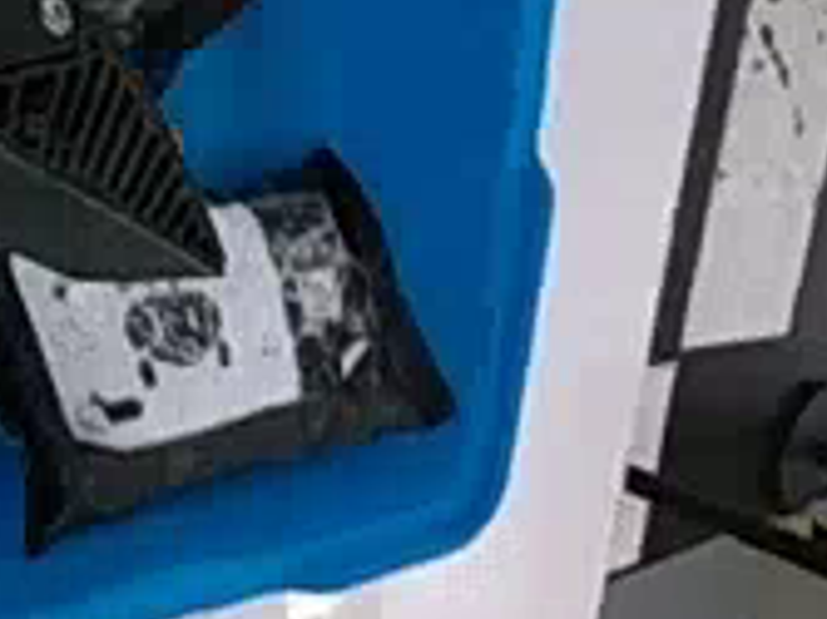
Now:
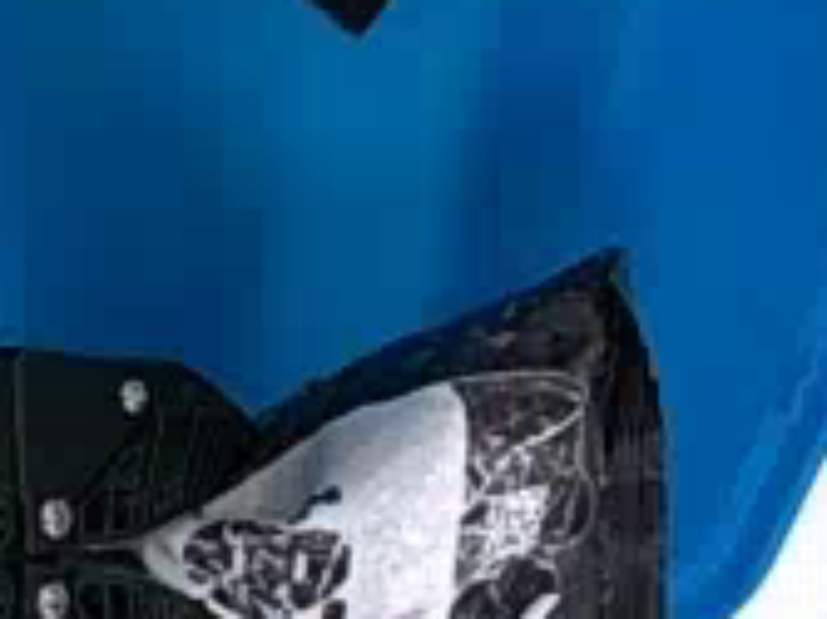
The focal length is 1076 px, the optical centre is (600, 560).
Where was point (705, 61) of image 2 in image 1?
[380, 124]
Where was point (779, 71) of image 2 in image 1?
[429, 120]
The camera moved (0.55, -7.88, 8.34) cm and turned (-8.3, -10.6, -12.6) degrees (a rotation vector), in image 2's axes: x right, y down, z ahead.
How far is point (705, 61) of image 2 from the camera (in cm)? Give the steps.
Same point in image 1: (380, 124)
Lens distortion: small
With the camera's turn undone = (380, 124) rotated by (8.3, 10.6, 12.6) degrees = (696, -81)
Disparity in y = -81 - 61 = -142 px
Pixels from centre = -81 - 560 = -641 px
Depth = (focal length × move down - pixels from centre × move ahead) / disparity = (1076 × (-7.88) - (-641) × 8.34) / (-142) = (-8478.88 - (-5345.94)) / (-142) = -3132.94 / (-142) = 22.1 cm
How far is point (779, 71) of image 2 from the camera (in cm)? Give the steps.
Same point in image 1: (429, 120)
Lens distortion: small
With the camera's turn undone = (429, 120) rotated by (8.3, 10.6, 12.6) degrees = (748, -79)
Disparity in y = -79 - 71 = -150 px
Pixels from centre = -79 - 560 = -639 px
Depth = (focal length × move down - pixels from centre × move ahead) / disparity = (1076 × (-7.88) - (-639) × 8.34) / (-150) = (-8478.88 - (-5329.26)) / (-150) = -3149.62 / (-150) = 21.0 cm
